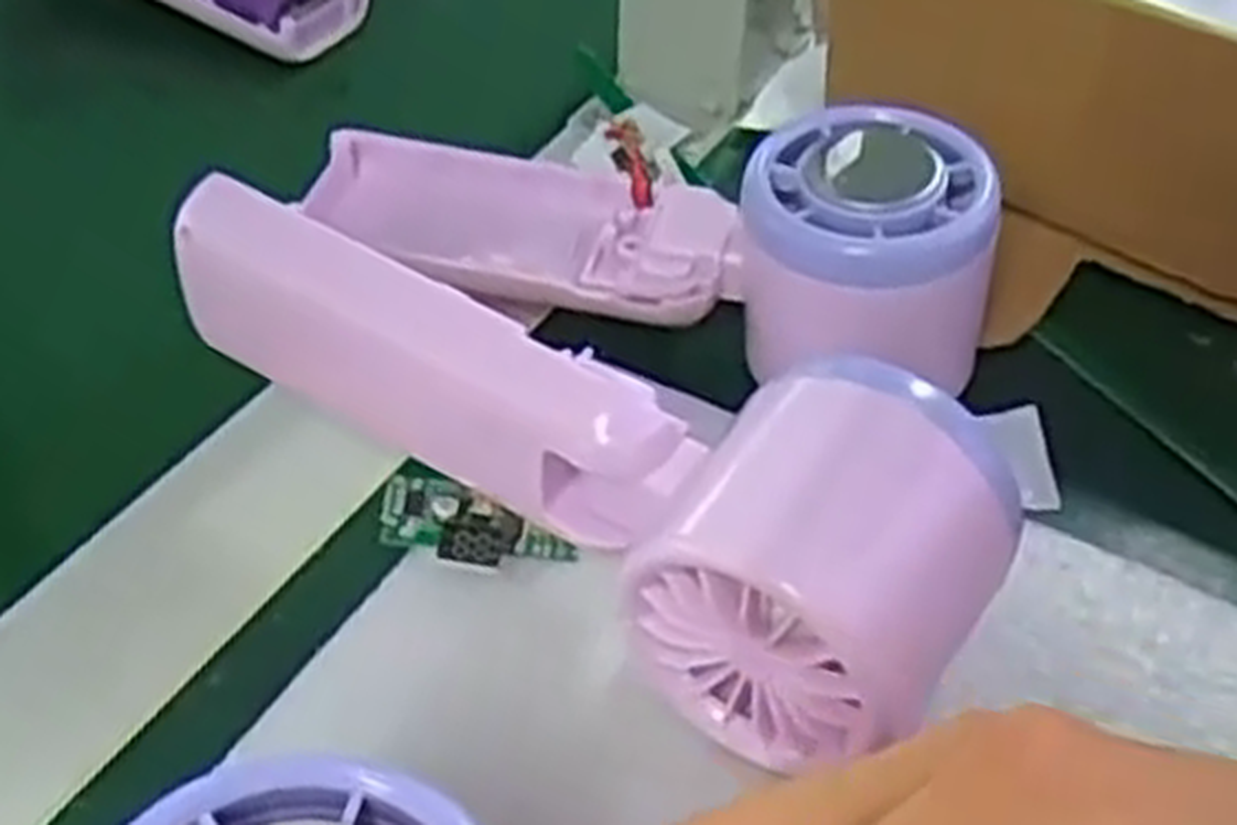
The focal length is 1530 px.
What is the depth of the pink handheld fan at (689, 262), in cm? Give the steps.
Opposite edges: (299, 207), (993, 258)
Actual span: about 16.6 cm
Span in pixels = sqrt((993 - 299)^2 + (258 - 207)^2) = 696 px
Distance from the camera = focal length * actual span / span in pixels = 1530 * 16.6 / 696 = 36.5 cm
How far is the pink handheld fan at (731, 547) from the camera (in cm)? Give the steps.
Opposite edges: (177, 223), (1052, 506)
Actual span: about 17.3 cm
Span in pixels = sqrt((1052 - 177)^2 + (506 - 223)^2) = 920 px
Distance from the camera = focal length * actual span / span in pixels = 1530 * 17.3 / 920 = 28.8 cm
